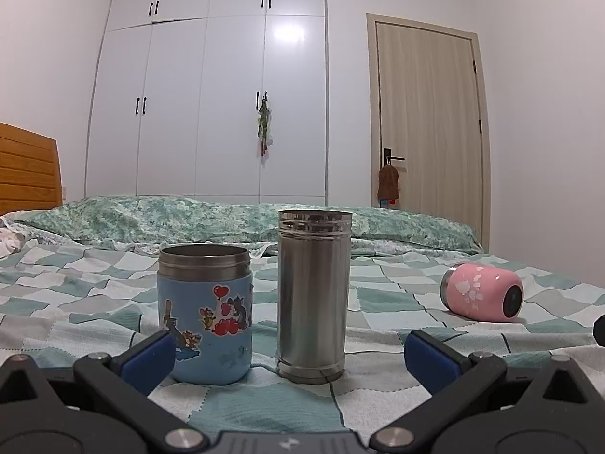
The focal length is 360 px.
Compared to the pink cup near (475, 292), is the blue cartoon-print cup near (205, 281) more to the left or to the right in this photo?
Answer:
Left.
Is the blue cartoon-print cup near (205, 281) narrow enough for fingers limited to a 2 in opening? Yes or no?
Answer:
No.
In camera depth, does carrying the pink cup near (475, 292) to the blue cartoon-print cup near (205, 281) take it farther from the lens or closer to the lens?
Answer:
Closer.
